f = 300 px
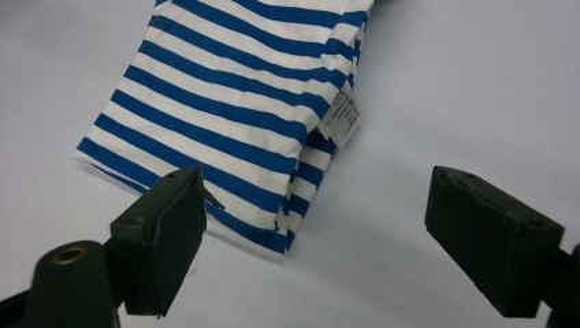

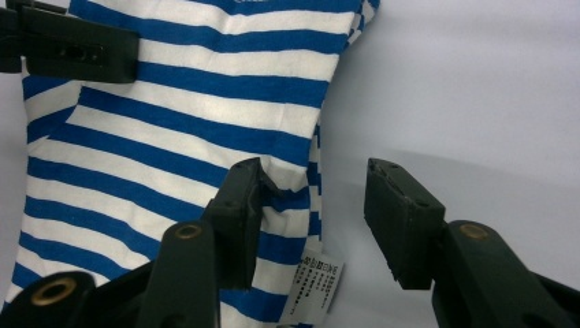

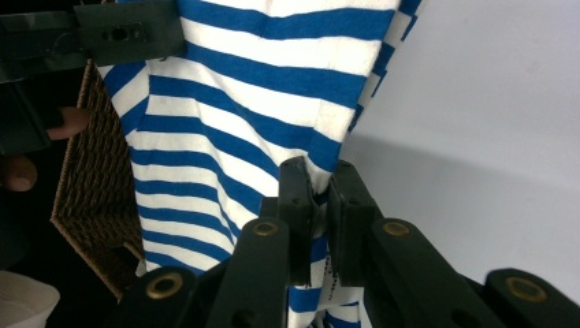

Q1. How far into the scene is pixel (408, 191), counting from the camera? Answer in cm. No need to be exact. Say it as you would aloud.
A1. twenty-six centimetres

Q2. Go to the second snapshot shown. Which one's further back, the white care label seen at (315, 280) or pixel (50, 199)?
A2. pixel (50, 199)

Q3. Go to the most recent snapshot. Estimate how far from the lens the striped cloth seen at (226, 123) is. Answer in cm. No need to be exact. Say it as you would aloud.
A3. fourteen centimetres

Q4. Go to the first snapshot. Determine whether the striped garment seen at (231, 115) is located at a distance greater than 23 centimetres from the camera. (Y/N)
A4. N

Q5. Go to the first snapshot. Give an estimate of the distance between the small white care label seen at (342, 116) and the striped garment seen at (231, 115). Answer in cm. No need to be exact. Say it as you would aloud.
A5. six centimetres

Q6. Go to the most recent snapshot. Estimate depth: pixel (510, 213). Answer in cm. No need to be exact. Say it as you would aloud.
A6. twenty-two centimetres

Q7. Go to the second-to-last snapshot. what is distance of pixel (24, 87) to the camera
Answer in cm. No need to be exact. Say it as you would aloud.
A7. thirteen centimetres

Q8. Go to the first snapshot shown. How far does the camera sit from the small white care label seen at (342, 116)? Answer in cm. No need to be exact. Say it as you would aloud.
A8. sixteen centimetres

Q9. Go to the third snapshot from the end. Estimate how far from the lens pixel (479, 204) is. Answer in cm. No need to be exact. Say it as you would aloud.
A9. seven centimetres

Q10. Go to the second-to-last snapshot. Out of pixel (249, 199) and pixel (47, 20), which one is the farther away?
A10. pixel (47, 20)

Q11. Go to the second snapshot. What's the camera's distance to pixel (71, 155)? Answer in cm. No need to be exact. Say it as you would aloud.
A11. thirteen centimetres

